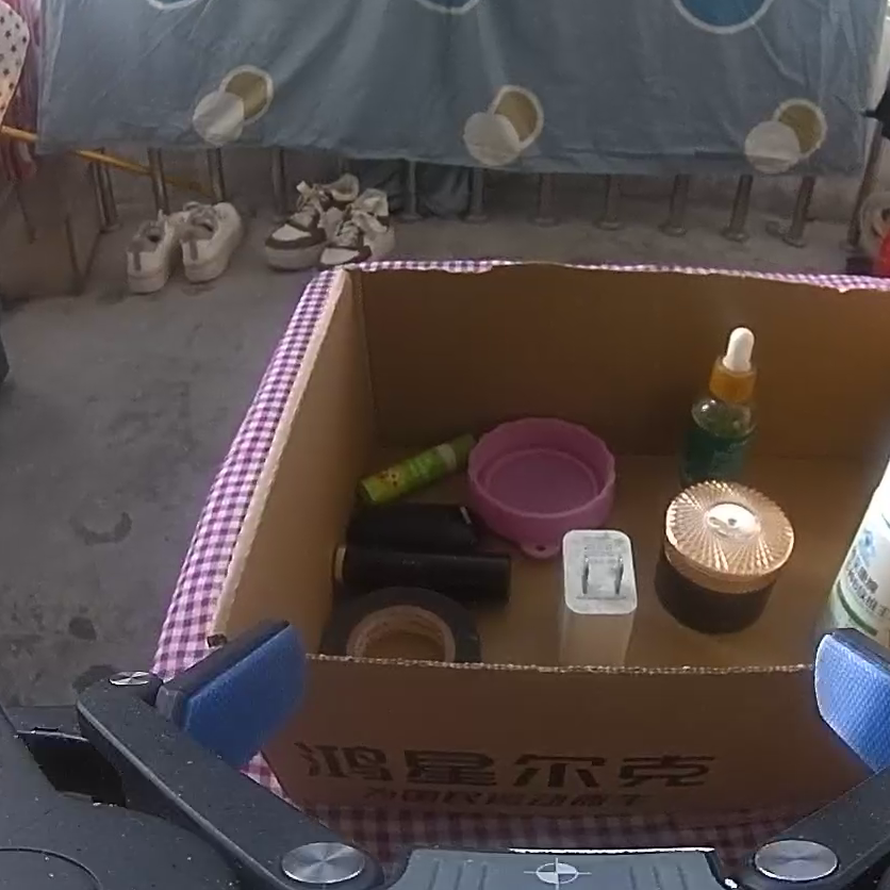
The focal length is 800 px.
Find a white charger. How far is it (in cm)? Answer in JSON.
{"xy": [600, 594], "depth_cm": 28.6}
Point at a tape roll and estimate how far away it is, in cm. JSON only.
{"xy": [396, 625], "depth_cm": 30.8}
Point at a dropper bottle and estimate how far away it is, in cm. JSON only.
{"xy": [723, 412], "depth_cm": 35.5}
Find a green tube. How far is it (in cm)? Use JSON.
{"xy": [414, 466], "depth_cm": 37.3}
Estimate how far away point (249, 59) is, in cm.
130.9
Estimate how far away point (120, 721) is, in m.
0.078
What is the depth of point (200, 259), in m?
1.354
